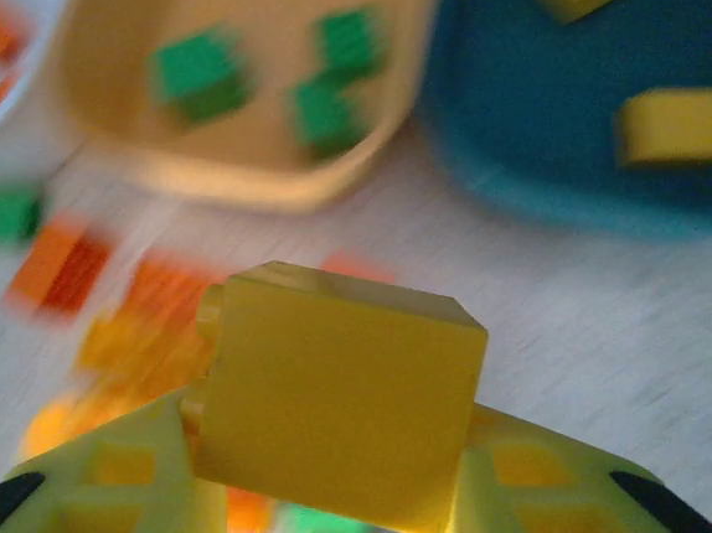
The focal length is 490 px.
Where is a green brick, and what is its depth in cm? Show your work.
Position in the image: (352, 48)
Edge pixels: (344, 13), (357, 77)
Span in pixels = √((357 - 344)² + (77 - 13)²) = 65 px
True span ≈ 3.3 cm
Distance = focal length × true span / span in pixels = 490 × 3.3 / 65 = 24.9 cm
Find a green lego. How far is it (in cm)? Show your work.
Position in the image: (200, 71)
Edge pixels: (158, 95), (242, 60)
Span in pixels = √((242 - 158)² + (95 - 60)²) = 91 px
True span ≈ 4.5 cm
Distance = focal length × true span / span in pixels = 490 × 4.5 / 91 = 24.2 cm
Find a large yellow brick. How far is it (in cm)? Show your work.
Position in the image: (344, 377)
Edge pixels: (211, 368), (468, 423)
Span in pixels = √((468 - 211)² + (423 - 368)²) = 263 px
True span ≈ 3.6 cm
Distance = focal length × true span / span in pixels = 490 × 3.6 / 263 = 6.7 cm
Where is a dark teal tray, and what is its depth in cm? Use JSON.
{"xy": [522, 96], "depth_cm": 24.6}
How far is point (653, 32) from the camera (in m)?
0.245
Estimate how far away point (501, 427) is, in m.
0.075
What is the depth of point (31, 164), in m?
0.254
